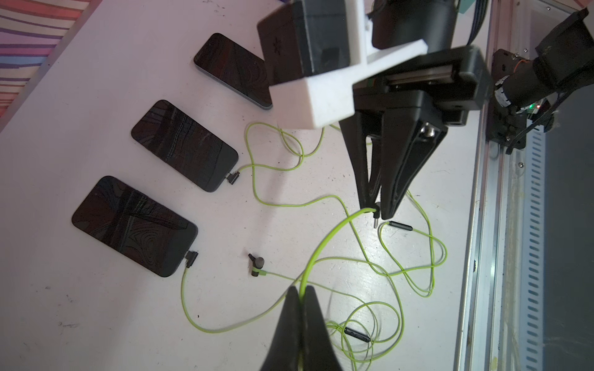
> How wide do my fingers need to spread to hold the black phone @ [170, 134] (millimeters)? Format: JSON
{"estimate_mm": 71}
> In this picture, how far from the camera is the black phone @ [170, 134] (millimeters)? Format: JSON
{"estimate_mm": 309}
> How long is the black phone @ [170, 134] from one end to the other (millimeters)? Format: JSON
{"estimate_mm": 149}
